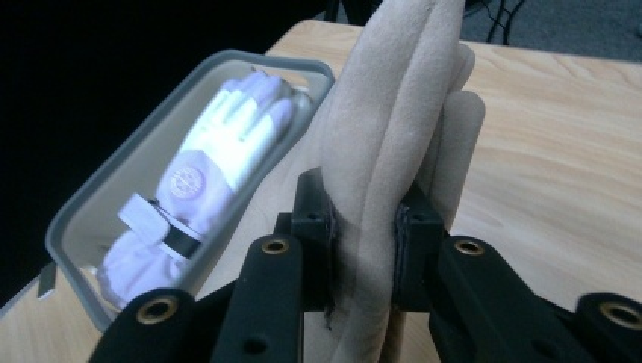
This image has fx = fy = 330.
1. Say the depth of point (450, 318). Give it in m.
Approximately 0.066 meters.
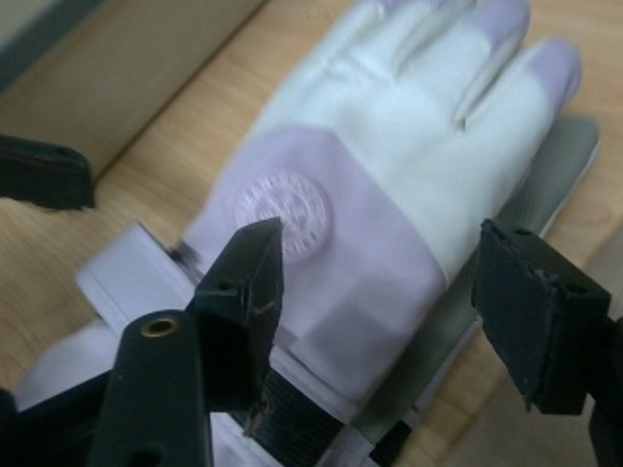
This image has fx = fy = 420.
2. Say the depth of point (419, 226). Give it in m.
Approximately 0.102 meters.
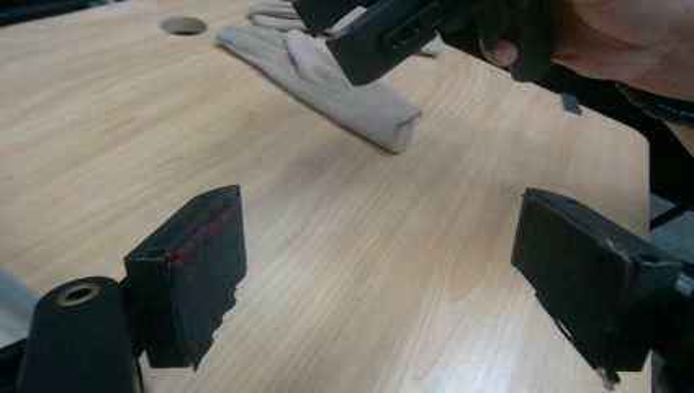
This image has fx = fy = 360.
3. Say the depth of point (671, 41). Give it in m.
Approximately 0.172 meters.
